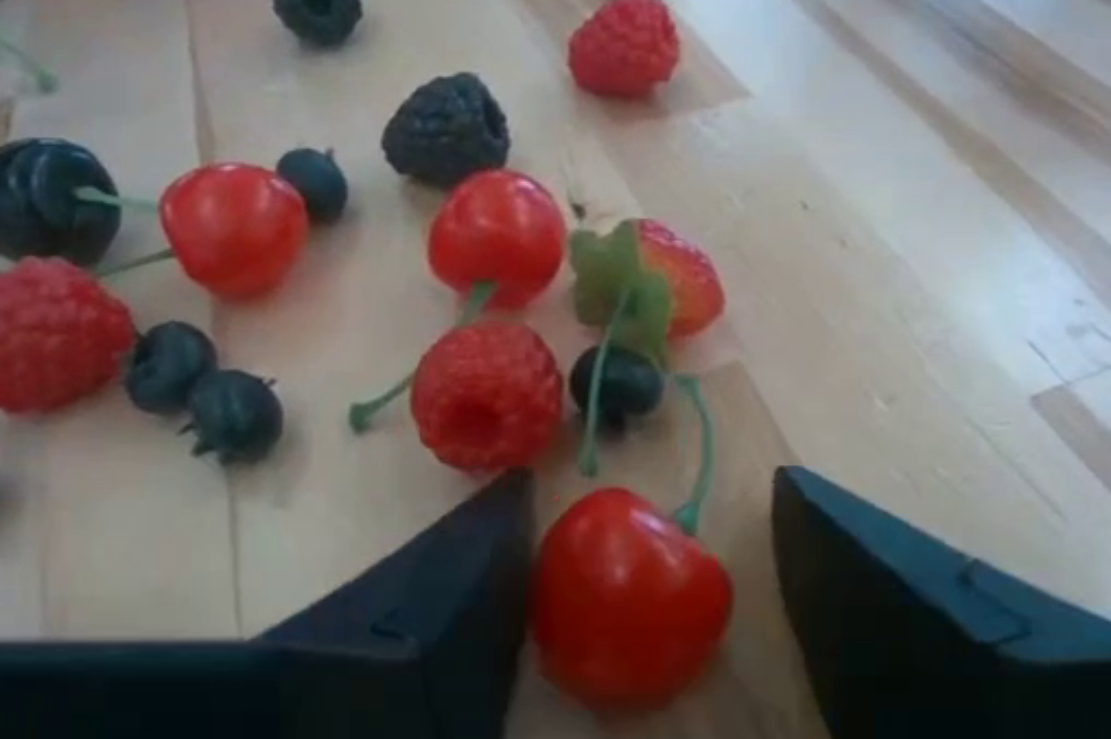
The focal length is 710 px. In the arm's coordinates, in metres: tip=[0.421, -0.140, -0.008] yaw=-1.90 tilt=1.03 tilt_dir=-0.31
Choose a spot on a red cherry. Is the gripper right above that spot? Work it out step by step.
Red cherry: at (552, 600)
Where the gripper would land: (664, 507)
Offset right in the picture ~ -0.015 m
Offset up in the picture ~ -0.021 m
Picture right, in the arm's axes = (cos(yaw), sin(yaw)) = (cos(-1.90), sin(-1.90)) = (-0.323, -0.946)
Picture up, in the arm's axes = (-sin(yaw), cos(yaw)) = (0.946, -0.323)
Move = offset right * picture right + offset up * picture up = -0.015 * (-0.323, -0.946) + (-0.021) * (0.946, -0.323) = (-0.015, 0.021) m
Goal = tip + move = (0.421, -0.140) + (-0.015, 0.021) = (0.406, -0.119) m
Length of the move = sqrt((-0.015)**2 + 0.021**2) = 0.026 m
Lined up (within 0.02 m)? 0.026 >= 0.02, so no
